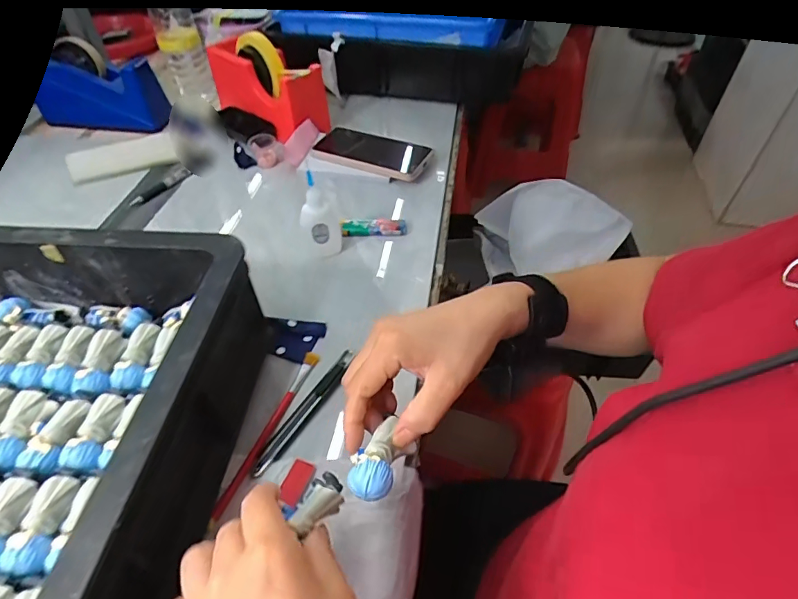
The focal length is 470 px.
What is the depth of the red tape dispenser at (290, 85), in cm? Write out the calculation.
Edge pixels: (215, 89), (325, 89)
Actual span across the view ≈ 14.7 cm
Span in pixels = 325 - 215 = 110 px
Depth = focal length · actual span / span in pixels = 470 · 14.7 / 110 = 62.8 cm
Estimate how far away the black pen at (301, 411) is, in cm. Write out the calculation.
Edge pixels: (352, 353), (251, 477)
Actual span across the view ≈ 13.0 cm
Span in pixels = √((352 - 251)² + (477 - 353)²) = 160 px
Depth = focal length · actual span / span in pixels = 470 · 13.0 / 160 = 38.2 cm
